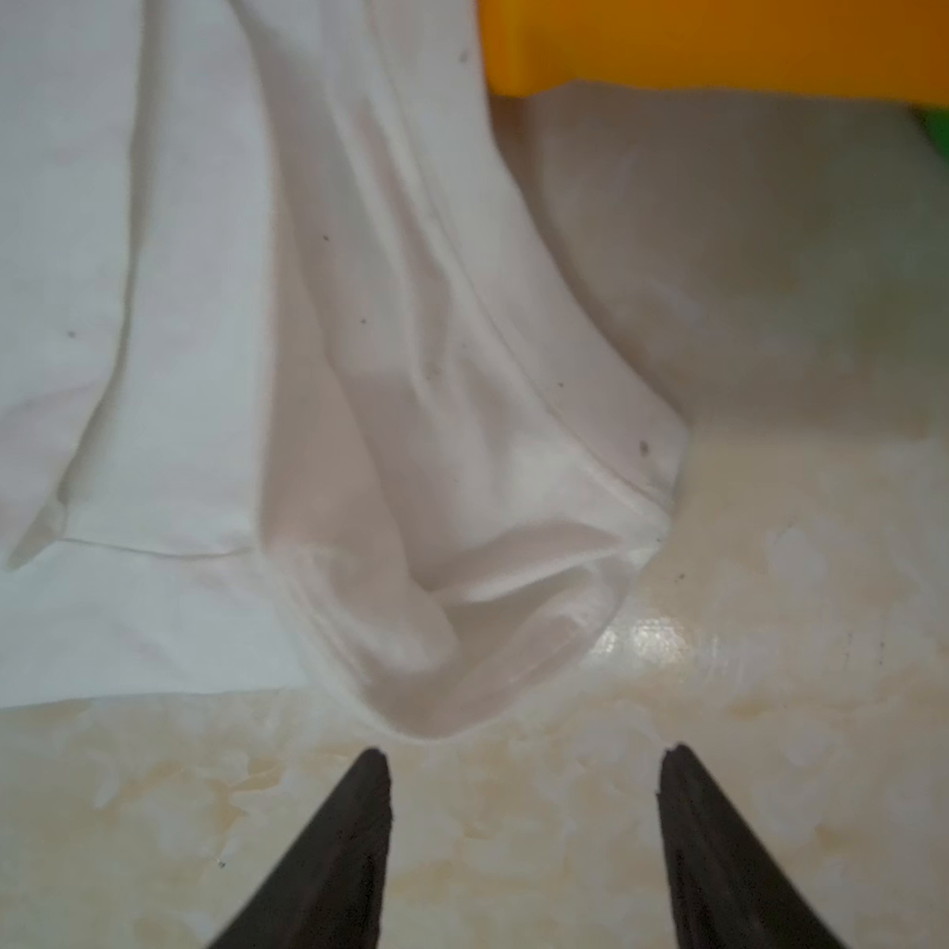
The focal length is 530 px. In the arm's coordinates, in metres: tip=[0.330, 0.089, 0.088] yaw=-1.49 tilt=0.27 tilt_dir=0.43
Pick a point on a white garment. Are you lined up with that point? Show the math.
White garment: pixel (211, 440)
Where the gripper would land: (536, 594)
Gap right in the image ~ -0.097 m
Gap up in the image ~ 0.045 m
Image right, in the arm's axes = (cos(yaw), sin(yaw)) = (cos(-1.49), sin(-1.49)) = (0.081, -0.997)
Image up, in the arm's axes = (-sin(yaw), cos(yaw)) = (0.997, 0.081)
Move = gap right * image right + gap up * image up = -0.097 * (0.081, -0.997) + 0.045 * (0.997, 0.081) = (0.037, 0.100) m
New position = tip + move = (0.330, 0.089) + (0.037, 0.100) = (0.367, 0.189) m
Distance to move = sqrt(0.037**2 + 0.100**2) = 0.107 m
Lined up (within 0.02 m)? 0.107 >= 0.02, so no
